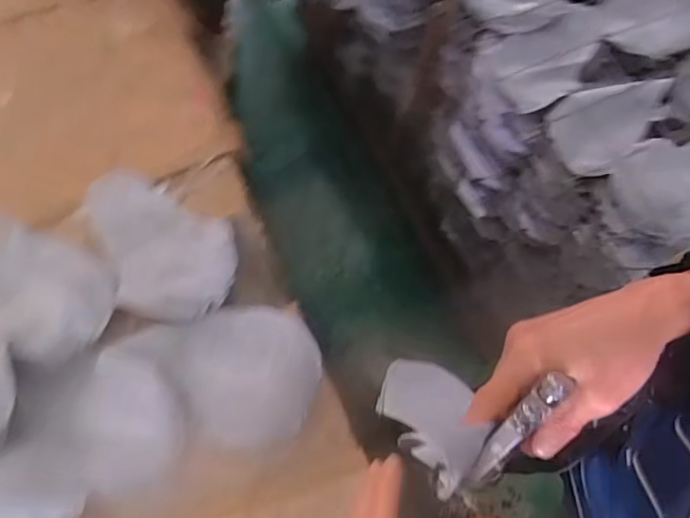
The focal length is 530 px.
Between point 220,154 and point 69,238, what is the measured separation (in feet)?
0.806

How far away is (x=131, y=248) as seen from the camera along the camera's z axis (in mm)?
712

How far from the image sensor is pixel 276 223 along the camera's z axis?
1.501m

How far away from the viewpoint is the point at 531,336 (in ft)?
1.159

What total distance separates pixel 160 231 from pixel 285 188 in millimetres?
807

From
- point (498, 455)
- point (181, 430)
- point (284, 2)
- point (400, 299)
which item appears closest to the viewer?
point (498, 455)

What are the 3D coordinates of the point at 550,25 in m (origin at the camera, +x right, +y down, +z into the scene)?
(0.359, -0.409, 0.929)

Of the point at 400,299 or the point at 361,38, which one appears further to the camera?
the point at 400,299

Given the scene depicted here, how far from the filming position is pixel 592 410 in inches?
13.36

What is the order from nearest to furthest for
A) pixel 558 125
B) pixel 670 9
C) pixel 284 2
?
pixel 558 125 → pixel 670 9 → pixel 284 2

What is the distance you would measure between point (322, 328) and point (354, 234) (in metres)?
0.294

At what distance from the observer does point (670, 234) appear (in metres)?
0.823

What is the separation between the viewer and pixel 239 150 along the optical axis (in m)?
0.826

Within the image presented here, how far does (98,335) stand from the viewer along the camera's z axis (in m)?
0.645

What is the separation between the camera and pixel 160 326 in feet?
2.154

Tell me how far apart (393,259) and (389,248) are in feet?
0.119

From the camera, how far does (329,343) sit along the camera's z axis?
1.380m

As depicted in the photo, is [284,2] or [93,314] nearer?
[93,314]

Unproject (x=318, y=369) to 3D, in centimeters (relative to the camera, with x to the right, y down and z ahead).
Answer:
(-3.1, 12.8, 62.0)

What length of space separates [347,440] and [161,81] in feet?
2.037

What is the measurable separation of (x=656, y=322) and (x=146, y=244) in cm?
60.1

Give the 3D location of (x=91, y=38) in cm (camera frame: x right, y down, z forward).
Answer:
(-39.7, -34.5, 82.8)

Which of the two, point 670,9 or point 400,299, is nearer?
point 670,9
